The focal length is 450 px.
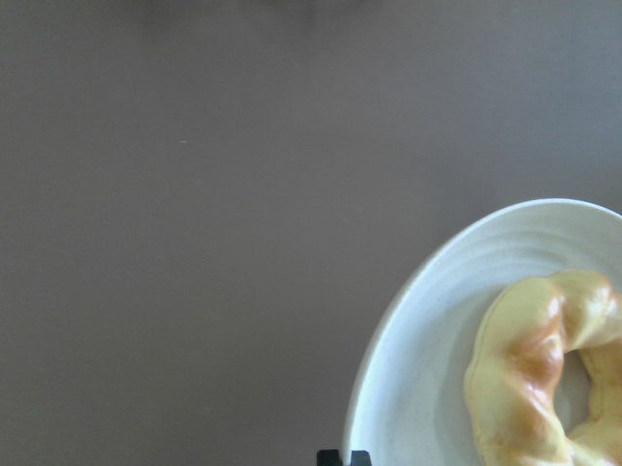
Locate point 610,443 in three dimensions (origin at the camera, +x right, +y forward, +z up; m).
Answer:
(0.124, 0.185, -0.086)

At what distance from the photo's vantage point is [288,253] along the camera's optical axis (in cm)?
24.4

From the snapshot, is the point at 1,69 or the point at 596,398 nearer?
the point at 596,398

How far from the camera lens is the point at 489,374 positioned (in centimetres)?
16.8

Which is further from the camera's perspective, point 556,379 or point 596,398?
point 596,398

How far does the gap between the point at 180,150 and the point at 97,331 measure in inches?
4.01

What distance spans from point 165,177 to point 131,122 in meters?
0.033

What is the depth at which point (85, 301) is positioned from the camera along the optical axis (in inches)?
9.03

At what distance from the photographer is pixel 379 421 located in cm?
16.6

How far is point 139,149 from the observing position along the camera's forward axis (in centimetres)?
23.4

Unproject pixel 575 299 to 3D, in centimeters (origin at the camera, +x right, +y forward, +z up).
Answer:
(10.3, 17.5, -2.5)

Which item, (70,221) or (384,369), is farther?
(70,221)

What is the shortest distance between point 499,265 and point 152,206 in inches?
6.68

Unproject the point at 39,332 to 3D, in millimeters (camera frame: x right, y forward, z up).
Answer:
(-136, 226, -49)

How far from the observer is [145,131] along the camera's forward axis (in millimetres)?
234

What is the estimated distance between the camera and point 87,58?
9.09 inches

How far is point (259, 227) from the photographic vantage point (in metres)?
0.242

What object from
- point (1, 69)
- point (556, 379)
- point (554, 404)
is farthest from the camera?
point (1, 69)

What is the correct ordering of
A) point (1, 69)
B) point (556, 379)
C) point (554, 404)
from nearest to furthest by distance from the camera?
point (556, 379)
point (554, 404)
point (1, 69)

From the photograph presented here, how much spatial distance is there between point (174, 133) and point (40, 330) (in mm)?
120

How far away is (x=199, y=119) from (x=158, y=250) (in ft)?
0.236

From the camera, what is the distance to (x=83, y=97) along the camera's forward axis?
0.230m
